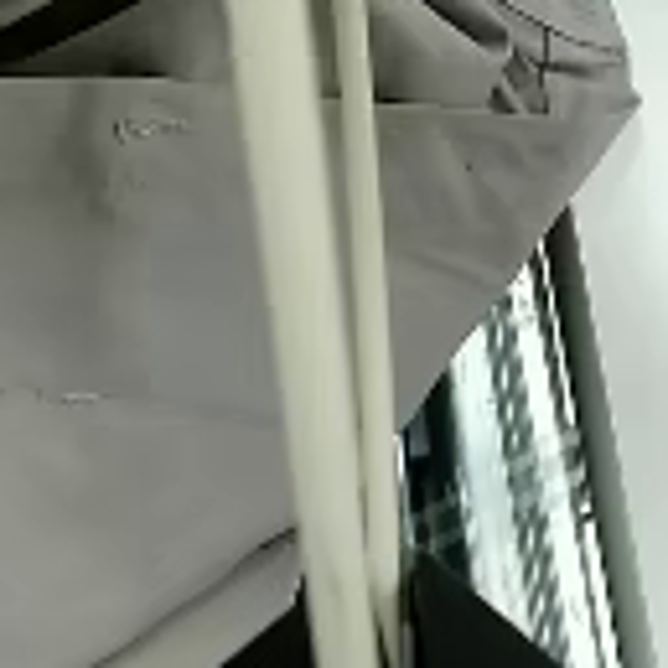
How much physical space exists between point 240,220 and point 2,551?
99mm

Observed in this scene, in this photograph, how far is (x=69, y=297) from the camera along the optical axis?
11.39 inches

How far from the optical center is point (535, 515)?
1.049 feet

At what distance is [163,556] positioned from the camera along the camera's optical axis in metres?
0.274

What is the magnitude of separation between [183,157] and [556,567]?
139 mm

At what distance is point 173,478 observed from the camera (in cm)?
28.0

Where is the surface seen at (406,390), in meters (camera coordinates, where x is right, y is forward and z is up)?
(0.018, 0.305, -0.014)

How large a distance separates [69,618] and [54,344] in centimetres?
6.2

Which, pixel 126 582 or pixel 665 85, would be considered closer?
pixel 126 582

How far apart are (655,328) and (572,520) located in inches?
2.44

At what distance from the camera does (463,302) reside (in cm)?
31.6

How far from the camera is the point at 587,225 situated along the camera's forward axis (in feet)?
1.154

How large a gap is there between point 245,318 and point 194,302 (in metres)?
0.013

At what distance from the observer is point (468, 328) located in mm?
316

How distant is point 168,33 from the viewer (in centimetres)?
32.0

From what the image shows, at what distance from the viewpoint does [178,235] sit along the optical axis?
302mm

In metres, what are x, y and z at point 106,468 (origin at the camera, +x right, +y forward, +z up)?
(-0.051, 0.277, -0.030)

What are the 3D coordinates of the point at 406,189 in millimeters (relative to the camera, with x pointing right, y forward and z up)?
(18, 310, 36)

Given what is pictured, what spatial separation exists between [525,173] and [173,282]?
0.096 meters
